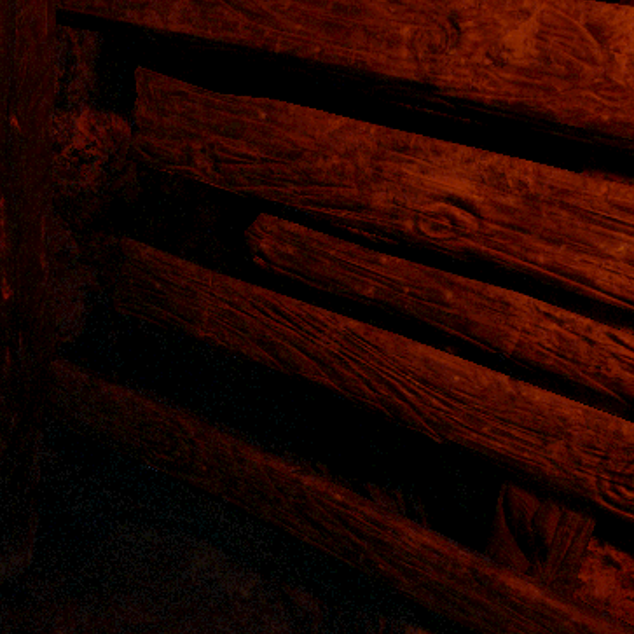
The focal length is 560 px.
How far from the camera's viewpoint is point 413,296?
148 cm

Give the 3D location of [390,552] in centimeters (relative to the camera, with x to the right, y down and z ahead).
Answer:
(22, 72, 164)

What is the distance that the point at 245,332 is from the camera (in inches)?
66.3

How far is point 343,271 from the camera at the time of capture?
1539 millimetres

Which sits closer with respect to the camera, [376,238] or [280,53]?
[280,53]

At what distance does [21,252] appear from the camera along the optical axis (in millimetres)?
1770

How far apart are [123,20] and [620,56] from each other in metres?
1.24

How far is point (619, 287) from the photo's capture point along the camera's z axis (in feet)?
4.27

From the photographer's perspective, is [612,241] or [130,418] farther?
[130,418]

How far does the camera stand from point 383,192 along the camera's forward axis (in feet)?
4.76

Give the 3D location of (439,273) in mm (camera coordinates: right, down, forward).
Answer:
(303, -103, 1450)

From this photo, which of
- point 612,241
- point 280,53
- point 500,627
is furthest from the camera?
point 500,627

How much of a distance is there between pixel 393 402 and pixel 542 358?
0.39 meters

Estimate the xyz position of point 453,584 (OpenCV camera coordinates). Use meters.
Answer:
(0.39, 0.78, 1.59)

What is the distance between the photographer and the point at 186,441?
72.6 inches

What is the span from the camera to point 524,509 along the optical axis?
1555 millimetres

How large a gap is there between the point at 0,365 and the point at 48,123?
0.81 metres

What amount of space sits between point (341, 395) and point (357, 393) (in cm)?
5

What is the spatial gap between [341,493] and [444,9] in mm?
1283

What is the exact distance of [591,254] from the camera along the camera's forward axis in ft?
4.30

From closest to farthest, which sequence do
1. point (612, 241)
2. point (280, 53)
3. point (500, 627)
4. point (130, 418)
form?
point (612, 241)
point (280, 53)
point (500, 627)
point (130, 418)

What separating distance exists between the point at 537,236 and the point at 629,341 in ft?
1.04

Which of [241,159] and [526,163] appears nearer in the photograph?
[526,163]
